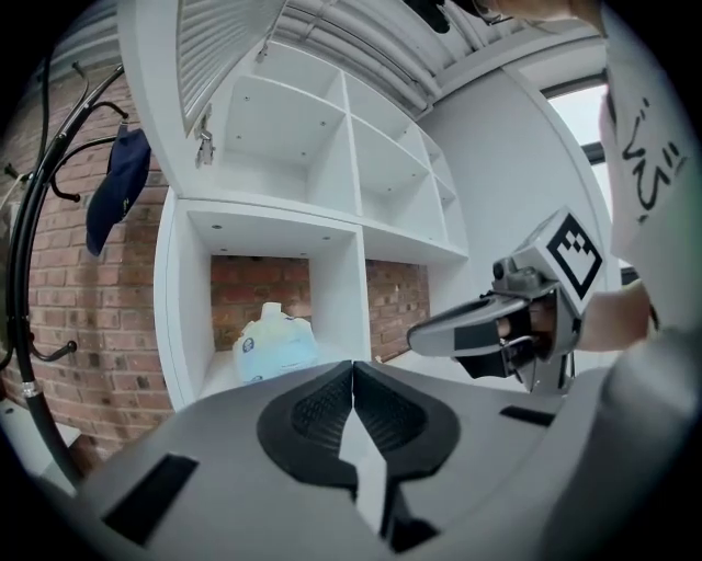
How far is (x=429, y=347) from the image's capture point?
0.134 meters

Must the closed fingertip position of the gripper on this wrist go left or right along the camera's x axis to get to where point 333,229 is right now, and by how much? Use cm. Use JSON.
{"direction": "left", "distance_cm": 3.6}

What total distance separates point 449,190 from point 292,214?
78.1 centimetres

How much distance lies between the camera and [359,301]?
0.288m

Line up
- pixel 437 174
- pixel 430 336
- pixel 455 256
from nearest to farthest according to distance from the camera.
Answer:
pixel 430 336, pixel 455 256, pixel 437 174

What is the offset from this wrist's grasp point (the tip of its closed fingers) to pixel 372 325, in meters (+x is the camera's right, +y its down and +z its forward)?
(0.086, 0.150, 0.597)

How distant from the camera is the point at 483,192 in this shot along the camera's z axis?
852mm

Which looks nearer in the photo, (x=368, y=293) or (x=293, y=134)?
(x=293, y=134)

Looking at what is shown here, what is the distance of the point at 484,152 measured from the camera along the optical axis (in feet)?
2.591

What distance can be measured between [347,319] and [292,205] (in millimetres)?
223

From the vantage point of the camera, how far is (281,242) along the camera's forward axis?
1.017 ft

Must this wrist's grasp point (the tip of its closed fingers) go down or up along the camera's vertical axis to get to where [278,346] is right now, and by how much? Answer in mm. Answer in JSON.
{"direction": "down", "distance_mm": 46}

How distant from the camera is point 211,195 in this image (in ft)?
0.517

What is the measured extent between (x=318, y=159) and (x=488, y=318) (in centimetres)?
54.7

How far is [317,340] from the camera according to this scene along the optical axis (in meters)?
0.429

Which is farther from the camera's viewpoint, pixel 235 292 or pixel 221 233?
pixel 235 292

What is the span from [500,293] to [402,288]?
71.9 centimetres

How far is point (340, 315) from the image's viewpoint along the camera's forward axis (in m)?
0.335

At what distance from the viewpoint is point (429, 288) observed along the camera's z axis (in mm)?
896

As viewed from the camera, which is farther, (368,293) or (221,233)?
(368,293)

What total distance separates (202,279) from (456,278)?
0.970m

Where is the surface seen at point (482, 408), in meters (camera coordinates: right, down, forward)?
(0.047, 0.046, 0.041)

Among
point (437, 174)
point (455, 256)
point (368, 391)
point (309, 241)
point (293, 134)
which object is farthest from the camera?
point (437, 174)

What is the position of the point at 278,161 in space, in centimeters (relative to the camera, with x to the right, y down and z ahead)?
(-23.5, -38.2, 44.3)

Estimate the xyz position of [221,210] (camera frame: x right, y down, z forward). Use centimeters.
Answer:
(-16.1, -8.5, 16.6)

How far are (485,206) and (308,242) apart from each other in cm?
116.9

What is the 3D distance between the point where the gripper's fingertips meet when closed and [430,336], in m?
0.065
